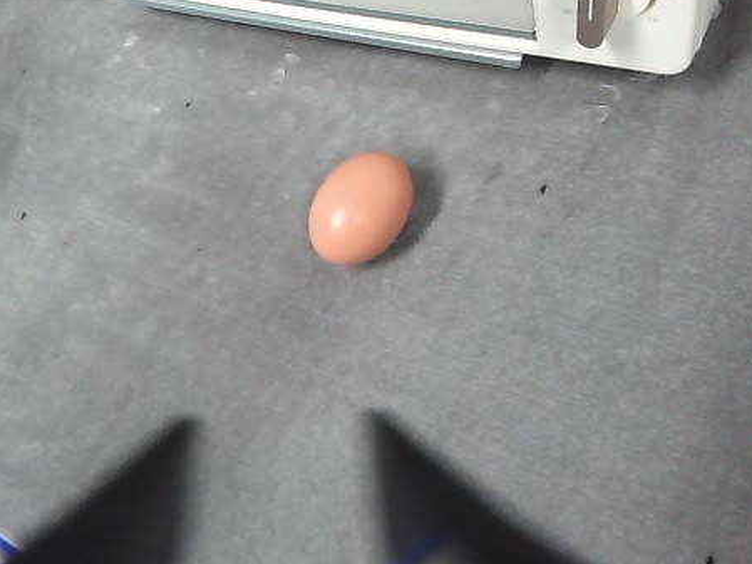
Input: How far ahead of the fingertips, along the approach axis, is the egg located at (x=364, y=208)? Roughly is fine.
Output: 9 in along the approach axis.
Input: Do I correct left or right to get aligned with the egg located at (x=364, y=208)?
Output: For the egg located at (x=364, y=208), it's right.
